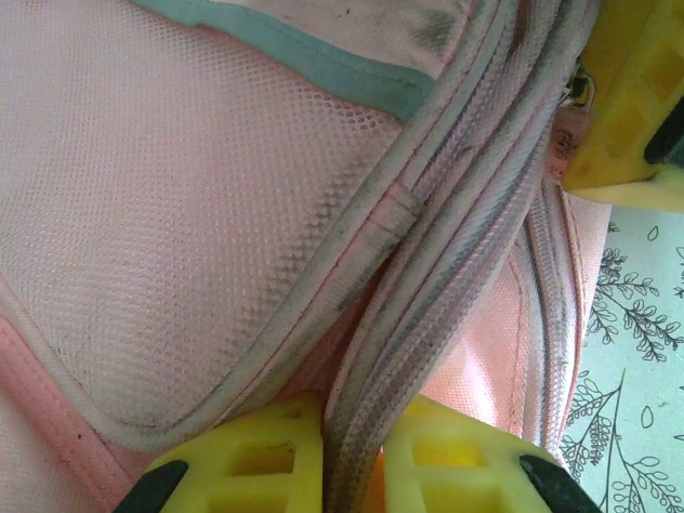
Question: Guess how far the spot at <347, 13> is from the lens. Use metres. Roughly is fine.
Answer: 0.09 metres.

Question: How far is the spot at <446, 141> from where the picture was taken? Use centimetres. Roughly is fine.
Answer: 7 centimetres.

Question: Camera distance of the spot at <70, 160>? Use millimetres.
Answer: 112 millimetres.

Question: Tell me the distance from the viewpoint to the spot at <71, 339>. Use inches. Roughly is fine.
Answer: 4 inches.

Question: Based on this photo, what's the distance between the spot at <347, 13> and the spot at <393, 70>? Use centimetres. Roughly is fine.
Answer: 2 centimetres.

